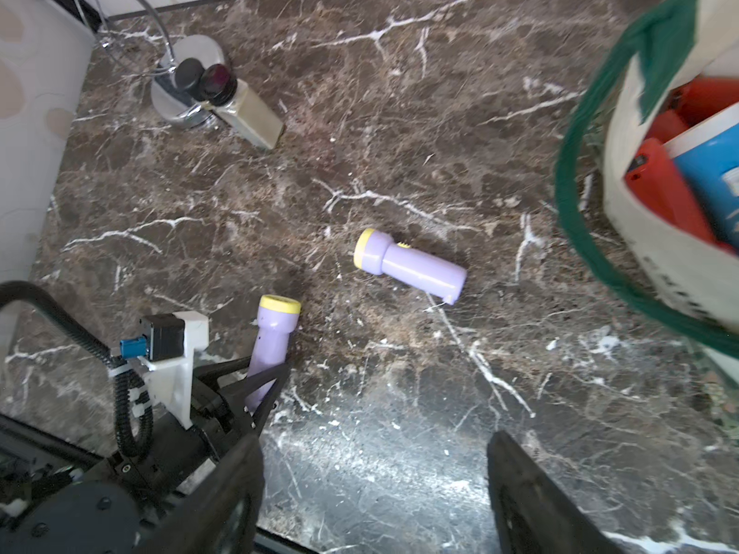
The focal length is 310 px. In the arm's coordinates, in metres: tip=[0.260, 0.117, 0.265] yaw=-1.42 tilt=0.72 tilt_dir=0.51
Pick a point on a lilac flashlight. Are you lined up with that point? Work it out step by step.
Lilac flashlight: at (424, 271)
Where the gripper would land if it went straight down: (444, 374)
Error right in the picture ≈ -0.015 m
Error up in the picture ≈ 0.099 m
Picture right, in the arm's axes = (cos(yaw), sin(yaw)) = (cos(-1.42), sin(-1.42)) = (0.150, -0.989)
Picture up, in the arm's axes = (-sin(yaw), cos(yaw)) = (0.989, 0.150)
Move = error right × picture right + error up × picture up = -0.015 × (0.150, -0.989) + 0.099 × (0.989, 0.150) = (0.096, 0.030) m
Goal = tip + move = (0.260, 0.117) + (0.096, 0.030) = (0.356, 0.147) m
Distance to move = √(0.096² + 0.030²) = 0.101 m
Lined up (within 0.02 m)? 0.101 ≥ 0.02, so no
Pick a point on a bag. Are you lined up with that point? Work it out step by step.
Bag: at (677, 49)
Where the gripper would land if it went straight down: (444, 374)
Error right in the picture ≈ 0.123 m
Error up in the picture ≈ 0.152 m
Picture right, in the arm's axes = (cos(yaw), sin(yaw)) = (cos(-1.42), sin(-1.42)) = (0.150, -0.989)
Picture up, in the arm's axes = (-sin(yaw), cos(yaw)) = (0.989, 0.150)
Move = error right × picture right + error up × picture up = 0.123 × (0.150, -0.989) + 0.152 × (0.989, 0.150) = (0.169, -0.099) m
Goal = tip + move = (0.260, 0.117) + (0.169, -0.099) = (0.429, 0.018) m
Distance to move = √(0.169² + (-0.099)²) = 0.196 m
Lined up (within 0.02 m)? 0.196 ≥ 0.02, so no
